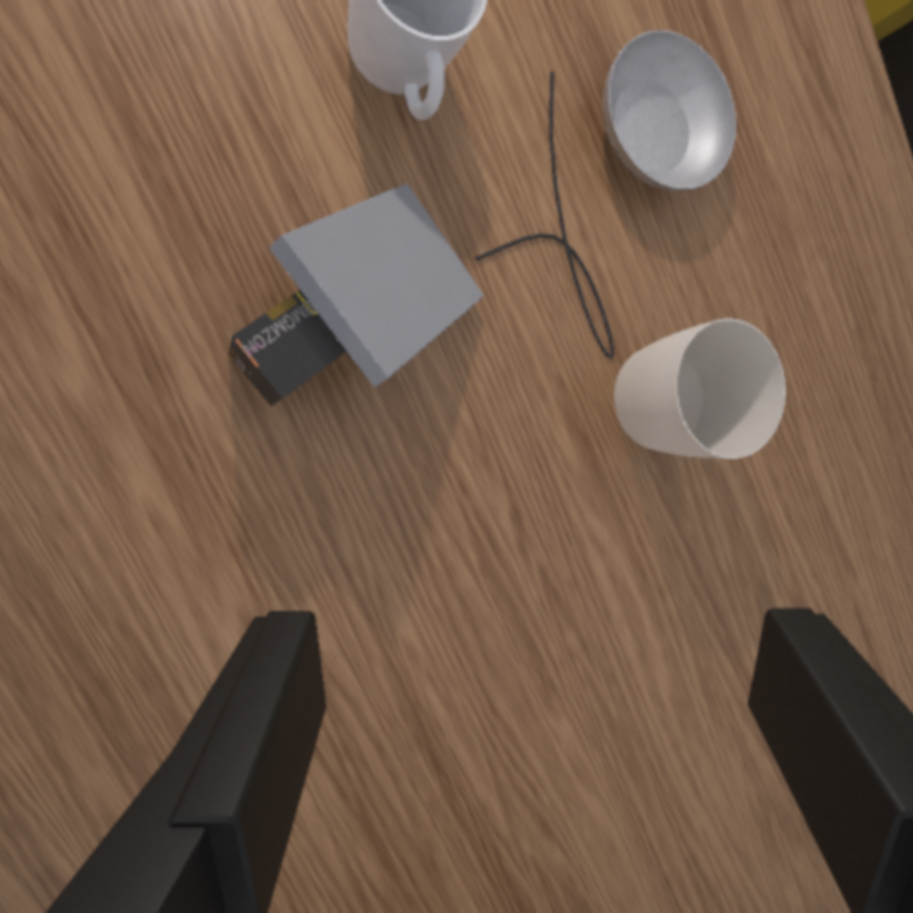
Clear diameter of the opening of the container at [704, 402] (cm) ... 10.4
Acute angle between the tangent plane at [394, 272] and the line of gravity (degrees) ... 55
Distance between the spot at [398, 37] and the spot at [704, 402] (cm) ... 37.8
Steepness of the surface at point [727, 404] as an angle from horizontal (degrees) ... 84
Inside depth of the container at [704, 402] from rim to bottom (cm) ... 8.7
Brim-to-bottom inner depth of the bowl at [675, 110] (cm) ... 3.0
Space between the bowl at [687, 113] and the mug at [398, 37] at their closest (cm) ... 12.6
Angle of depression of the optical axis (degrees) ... 70
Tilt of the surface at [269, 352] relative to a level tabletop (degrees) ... 0
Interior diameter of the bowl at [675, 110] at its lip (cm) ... 12.7
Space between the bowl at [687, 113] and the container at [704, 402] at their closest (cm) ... 12.0
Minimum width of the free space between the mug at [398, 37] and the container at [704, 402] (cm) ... 23.9
